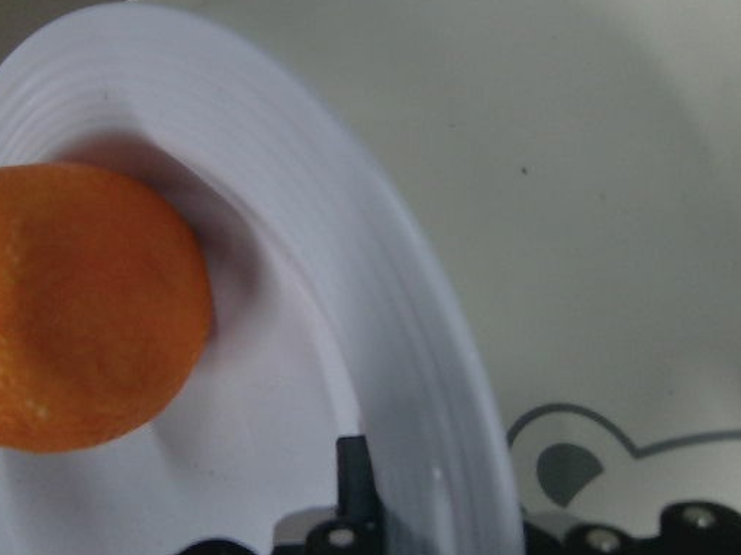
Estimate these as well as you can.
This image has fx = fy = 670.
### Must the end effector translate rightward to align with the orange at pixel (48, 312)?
No.

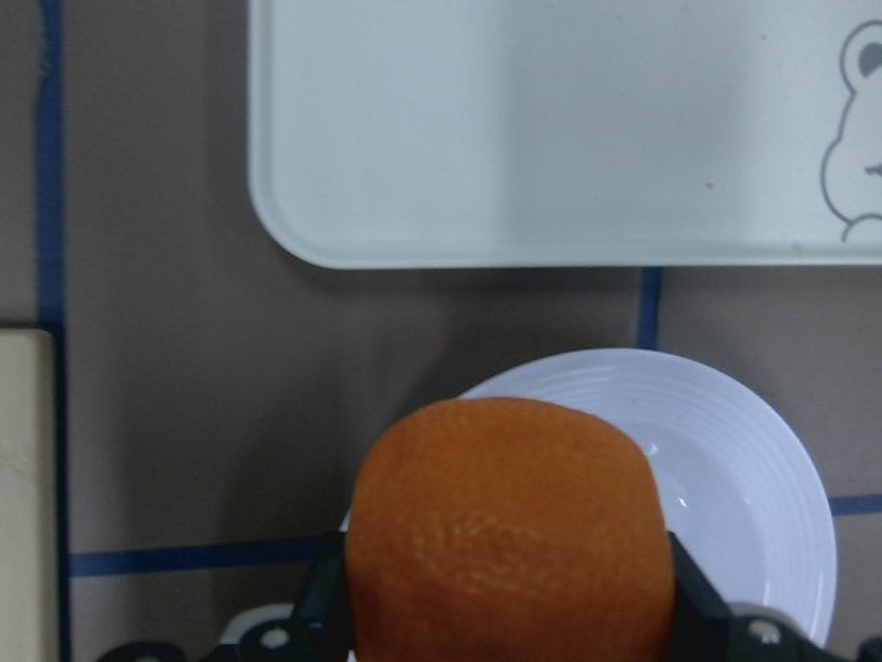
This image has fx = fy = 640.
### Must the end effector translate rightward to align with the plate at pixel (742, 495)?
Yes.

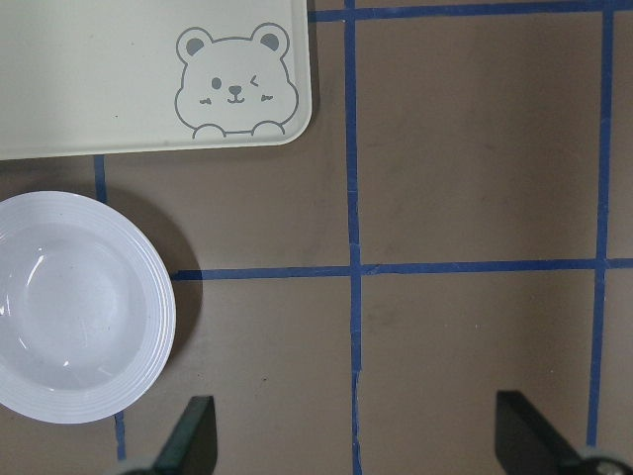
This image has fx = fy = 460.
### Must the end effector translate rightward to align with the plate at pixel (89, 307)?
No.

